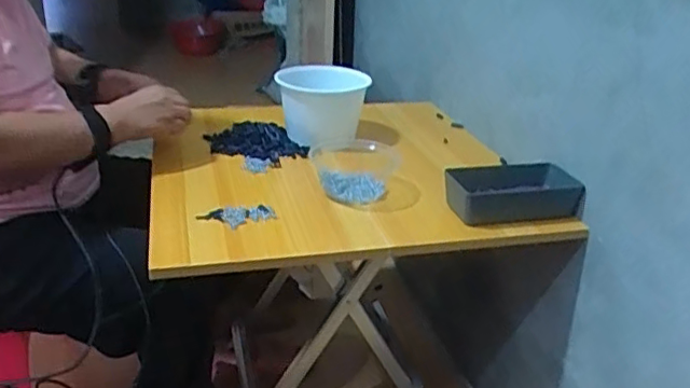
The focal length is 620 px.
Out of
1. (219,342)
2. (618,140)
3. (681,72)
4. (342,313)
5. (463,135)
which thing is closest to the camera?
(681,72)

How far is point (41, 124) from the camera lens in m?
0.844

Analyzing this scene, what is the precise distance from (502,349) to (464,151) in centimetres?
38.4

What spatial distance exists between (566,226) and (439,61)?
630 millimetres

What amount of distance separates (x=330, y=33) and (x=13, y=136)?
1.248 m

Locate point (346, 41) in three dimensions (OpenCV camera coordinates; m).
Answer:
(0.005, -0.483, 1.979)

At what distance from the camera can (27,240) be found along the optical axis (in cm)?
87.0

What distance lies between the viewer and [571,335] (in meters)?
0.936

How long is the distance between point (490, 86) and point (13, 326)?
2.978 feet

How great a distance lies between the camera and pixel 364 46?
1920 millimetres

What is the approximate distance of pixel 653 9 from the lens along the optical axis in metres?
0.724

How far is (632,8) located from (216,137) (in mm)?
675

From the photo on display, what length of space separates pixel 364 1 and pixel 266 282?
0.960m

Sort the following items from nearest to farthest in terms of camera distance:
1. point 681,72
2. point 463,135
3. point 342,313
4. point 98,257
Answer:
point 681,72
point 98,257
point 342,313
point 463,135

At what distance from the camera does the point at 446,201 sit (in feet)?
3.014

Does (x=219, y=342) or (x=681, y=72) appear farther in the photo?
(x=219, y=342)

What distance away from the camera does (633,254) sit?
79.7 centimetres

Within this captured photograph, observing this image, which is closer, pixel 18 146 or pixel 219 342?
pixel 18 146

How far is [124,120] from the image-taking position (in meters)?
0.936

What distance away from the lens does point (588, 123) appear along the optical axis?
0.867 m

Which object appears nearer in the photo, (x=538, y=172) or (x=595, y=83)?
(x=595, y=83)

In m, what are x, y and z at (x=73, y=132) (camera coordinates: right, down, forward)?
(-0.380, -0.087, 0.874)

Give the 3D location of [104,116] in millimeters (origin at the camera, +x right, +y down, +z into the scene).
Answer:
(-350, -112, 907)
